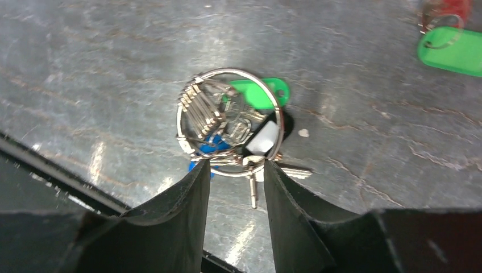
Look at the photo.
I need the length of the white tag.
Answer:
2.9 centimeters
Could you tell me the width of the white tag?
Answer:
1.5 centimeters
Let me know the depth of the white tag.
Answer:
18.6 centimeters
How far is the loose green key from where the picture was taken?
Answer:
14.3 centimeters
